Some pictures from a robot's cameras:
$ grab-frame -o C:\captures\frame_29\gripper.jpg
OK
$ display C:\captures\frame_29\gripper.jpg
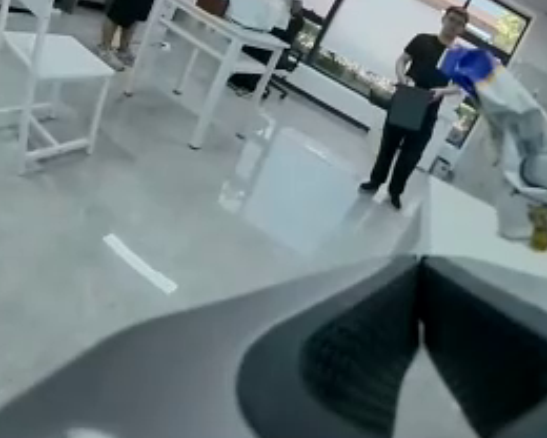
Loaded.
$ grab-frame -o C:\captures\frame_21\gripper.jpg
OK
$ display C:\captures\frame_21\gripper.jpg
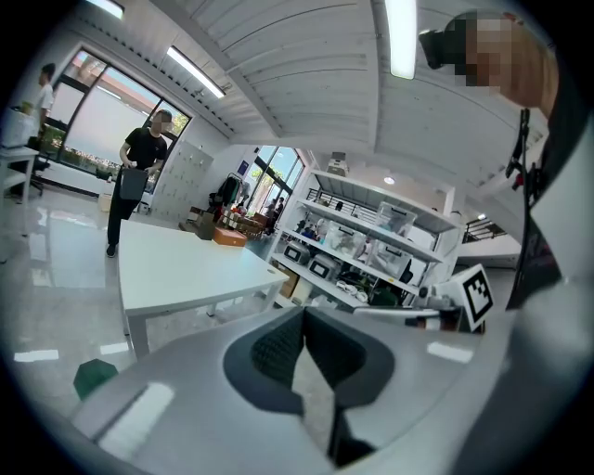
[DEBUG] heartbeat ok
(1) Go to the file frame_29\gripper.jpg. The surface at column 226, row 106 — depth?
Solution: 2.85 m
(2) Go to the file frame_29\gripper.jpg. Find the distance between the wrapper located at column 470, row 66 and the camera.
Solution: 0.19 m
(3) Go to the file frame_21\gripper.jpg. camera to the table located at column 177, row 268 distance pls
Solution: 0.39 m
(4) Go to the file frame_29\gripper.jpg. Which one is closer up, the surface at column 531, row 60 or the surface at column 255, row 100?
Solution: the surface at column 255, row 100
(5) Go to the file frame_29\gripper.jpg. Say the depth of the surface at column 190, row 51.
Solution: 3.74 m
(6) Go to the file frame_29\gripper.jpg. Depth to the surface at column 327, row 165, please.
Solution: 2.70 m
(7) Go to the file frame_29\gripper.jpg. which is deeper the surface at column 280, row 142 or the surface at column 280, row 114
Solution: the surface at column 280, row 114
